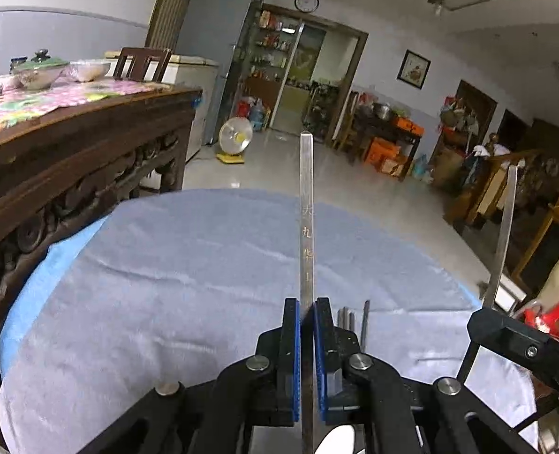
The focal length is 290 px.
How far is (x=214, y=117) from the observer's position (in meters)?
2.75

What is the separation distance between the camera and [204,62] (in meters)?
1.88

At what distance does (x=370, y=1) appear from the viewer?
3357 millimetres

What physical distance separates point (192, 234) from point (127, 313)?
21.2 centimetres

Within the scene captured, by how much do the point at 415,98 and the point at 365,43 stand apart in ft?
4.12

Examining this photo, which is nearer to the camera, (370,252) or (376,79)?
(370,252)

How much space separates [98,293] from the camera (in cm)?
32.6

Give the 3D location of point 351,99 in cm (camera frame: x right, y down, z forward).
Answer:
(111.9, -205.3, 418.0)

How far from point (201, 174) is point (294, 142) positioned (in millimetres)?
2234

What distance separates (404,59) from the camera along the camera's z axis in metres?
3.83

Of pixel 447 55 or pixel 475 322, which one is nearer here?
pixel 475 322

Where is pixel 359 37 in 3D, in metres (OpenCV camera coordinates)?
(1.218, -3.035, 3.742)

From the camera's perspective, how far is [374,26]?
3.59 metres

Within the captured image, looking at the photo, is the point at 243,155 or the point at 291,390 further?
the point at 243,155

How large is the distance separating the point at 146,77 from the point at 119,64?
0.25m

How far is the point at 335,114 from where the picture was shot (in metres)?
4.46

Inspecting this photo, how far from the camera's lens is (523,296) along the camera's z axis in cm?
143.5

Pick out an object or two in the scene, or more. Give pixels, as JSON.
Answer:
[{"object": "carved wooden sideboard", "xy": [44, 174]}, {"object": "flat metal chopstick", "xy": [307, 216]}]
